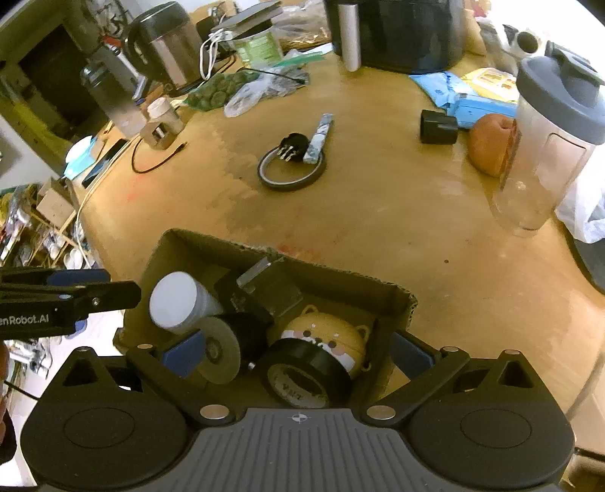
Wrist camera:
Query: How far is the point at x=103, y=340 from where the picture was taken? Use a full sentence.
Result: In this image, the depth of the point at x=103, y=340 is roughly 1.248 meters.
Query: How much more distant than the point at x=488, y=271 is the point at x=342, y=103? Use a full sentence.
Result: From the viewpoint, the point at x=342, y=103 is farther than the point at x=488, y=271 by approximately 0.170 meters.
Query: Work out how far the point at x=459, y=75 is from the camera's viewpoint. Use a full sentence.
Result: Seen from the camera, the point at x=459, y=75 lies at a depth of 0.381 meters.
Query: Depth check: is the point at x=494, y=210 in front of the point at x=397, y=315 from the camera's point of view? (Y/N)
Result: N.
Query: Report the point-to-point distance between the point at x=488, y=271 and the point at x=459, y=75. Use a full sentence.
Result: The point at x=488, y=271 and the point at x=459, y=75 are 0.405 meters apart.
